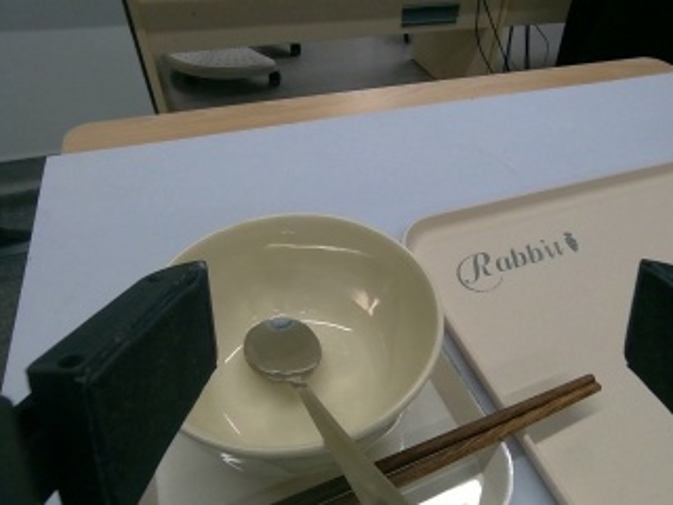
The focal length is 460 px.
Query: quick check: the small pale dish at (484, 478) or the cream bowl at (364, 339) closer to cam?
Result: small pale dish
Query: Tell me the distance from the viewpoint to the surface at (486, 367). Measure in mm. Just the number.
Result: 239
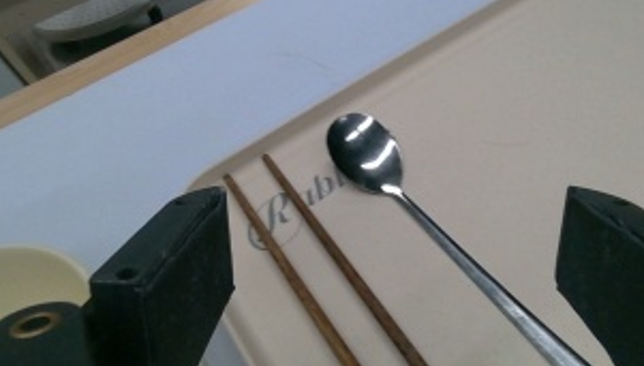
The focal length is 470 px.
Query: quick check: the surface at (71, 240) or the chopsticks at (369, 302) closer to cam?
Result: chopsticks at (369, 302)
Query: Tell me the distance from the viewpoint to the surface at (82, 33). Measure in mm. Just the number.
Result: 1643
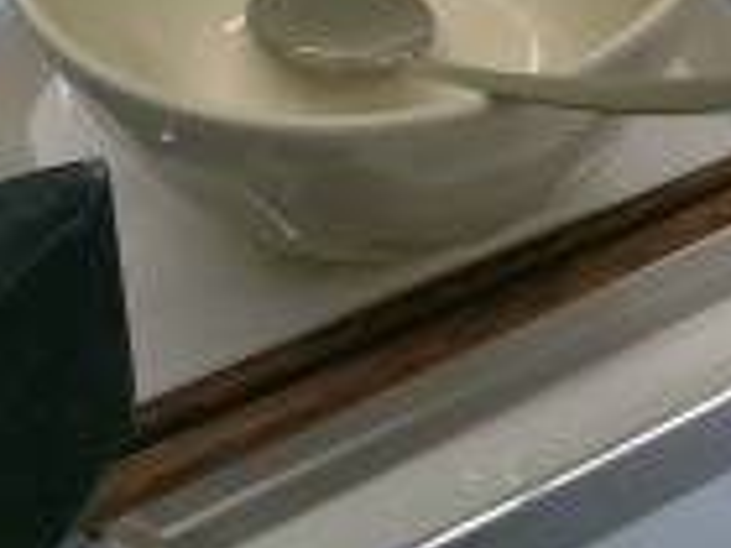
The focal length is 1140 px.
Query: quick check: the surface at (582, 122) or the surface at (154, 367) closer to cam?
Result: surface at (582, 122)
Query: Tell me the distance from the viewpoint to the surface at (13, 263). Measure in mm. Just the number.
Result: 82
